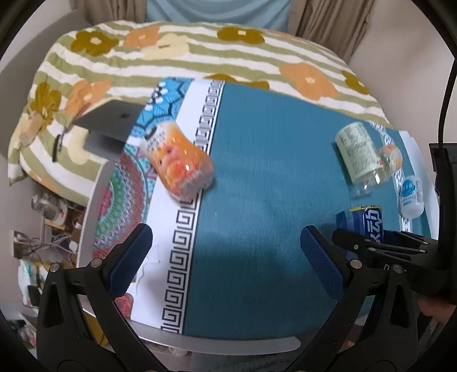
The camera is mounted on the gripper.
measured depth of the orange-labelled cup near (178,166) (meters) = 0.167
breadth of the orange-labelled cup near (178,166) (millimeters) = 52
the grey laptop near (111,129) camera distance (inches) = 14.4
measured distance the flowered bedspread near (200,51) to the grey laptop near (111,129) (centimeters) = 55.0
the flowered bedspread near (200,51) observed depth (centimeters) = 65.0
